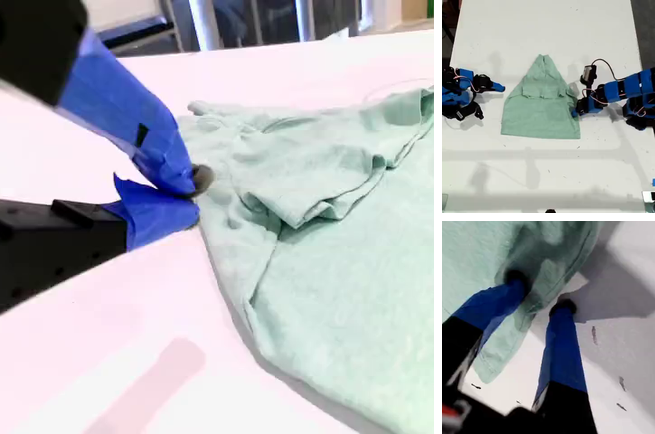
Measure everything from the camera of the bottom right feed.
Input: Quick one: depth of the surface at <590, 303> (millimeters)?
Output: Its depth is about 140 mm.
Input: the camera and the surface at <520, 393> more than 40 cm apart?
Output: No.
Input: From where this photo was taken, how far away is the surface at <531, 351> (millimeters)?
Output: It's roughly 189 mm from the lens.
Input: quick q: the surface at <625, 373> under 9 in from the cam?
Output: Yes.
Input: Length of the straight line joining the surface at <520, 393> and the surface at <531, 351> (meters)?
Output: Somewhere around 0.061 m.
